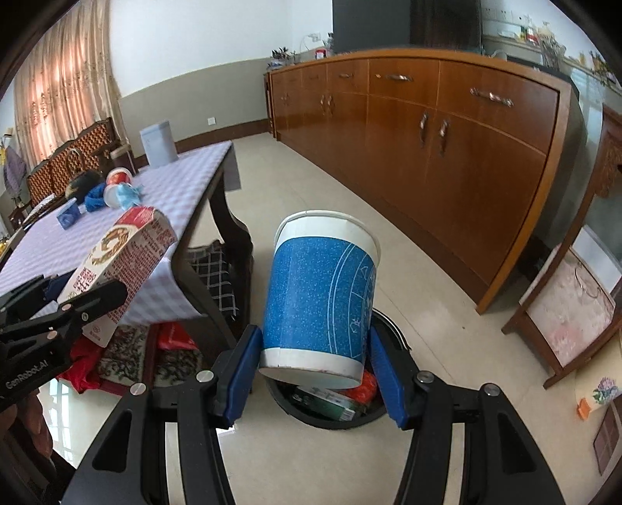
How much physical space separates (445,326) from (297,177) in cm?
121.7

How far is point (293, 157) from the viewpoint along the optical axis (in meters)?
1.749

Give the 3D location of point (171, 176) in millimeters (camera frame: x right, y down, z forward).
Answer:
(-319, -206, 438)

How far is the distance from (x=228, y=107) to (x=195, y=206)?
264.4cm

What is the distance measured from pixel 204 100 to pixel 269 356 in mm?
2921

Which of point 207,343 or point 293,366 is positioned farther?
point 207,343

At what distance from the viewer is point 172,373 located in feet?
1.559

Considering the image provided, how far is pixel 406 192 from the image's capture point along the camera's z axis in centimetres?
86.2

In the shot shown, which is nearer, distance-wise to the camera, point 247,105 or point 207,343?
point 207,343

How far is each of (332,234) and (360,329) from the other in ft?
0.165

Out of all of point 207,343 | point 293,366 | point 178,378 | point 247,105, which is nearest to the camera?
point 293,366

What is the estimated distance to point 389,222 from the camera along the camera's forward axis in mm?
1049

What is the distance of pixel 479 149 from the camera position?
1.595 feet

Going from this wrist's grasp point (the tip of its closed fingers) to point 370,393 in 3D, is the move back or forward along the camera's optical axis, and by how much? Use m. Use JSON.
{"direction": "forward", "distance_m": 0.320}

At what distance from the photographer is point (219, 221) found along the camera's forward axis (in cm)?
69.7

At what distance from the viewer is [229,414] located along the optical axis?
63 mm

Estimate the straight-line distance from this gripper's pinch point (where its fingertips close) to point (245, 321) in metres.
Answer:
0.510

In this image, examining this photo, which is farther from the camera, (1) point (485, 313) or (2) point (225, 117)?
(2) point (225, 117)

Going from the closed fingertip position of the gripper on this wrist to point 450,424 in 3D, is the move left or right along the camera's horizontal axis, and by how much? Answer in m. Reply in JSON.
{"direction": "right", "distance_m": 0.040}

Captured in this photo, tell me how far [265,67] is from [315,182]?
1910 millimetres

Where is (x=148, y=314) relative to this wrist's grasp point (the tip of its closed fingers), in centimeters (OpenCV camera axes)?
(-23.3, 2.9, 14.3)

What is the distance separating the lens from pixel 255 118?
2362 mm

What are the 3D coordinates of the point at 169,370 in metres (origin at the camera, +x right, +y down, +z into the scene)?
(-0.362, 0.258, 0.479)

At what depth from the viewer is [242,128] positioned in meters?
2.391

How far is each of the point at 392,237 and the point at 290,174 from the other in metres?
0.869

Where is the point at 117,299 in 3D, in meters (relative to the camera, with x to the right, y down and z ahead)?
(-0.126, 0.020, 0.114)

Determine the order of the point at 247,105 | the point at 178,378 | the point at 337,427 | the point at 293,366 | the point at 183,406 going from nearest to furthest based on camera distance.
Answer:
1. the point at 183,406
2. the point at 293,366
3. the point at 337,427
4. the point at 178,378
5. the point at 247,105
